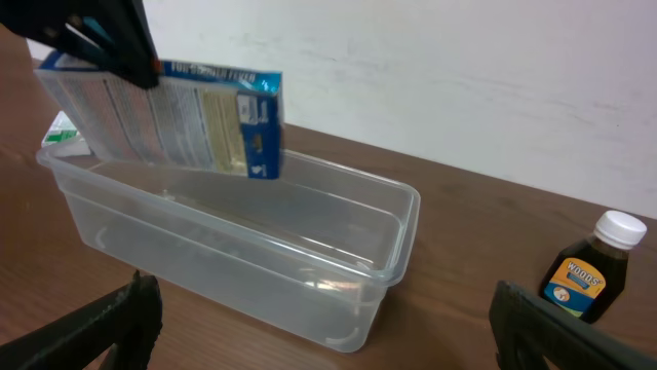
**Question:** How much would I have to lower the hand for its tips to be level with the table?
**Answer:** The tips are 16.7 cm up.

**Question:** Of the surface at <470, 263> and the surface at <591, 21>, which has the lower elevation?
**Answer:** It's the surface at <470, 263>.

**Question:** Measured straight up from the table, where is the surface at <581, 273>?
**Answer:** It's 5.6 cm up.

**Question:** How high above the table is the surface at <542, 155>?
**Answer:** Its height is 5.8 cm.

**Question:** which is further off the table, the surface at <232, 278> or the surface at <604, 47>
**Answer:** The surface at <604, 47> is higher.

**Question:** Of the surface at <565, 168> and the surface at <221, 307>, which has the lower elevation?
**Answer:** It's the surface at <221, 307>.

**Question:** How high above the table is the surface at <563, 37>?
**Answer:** It's 22.8 cm up.

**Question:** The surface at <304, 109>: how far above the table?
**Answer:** Its height is 3.7 cm.

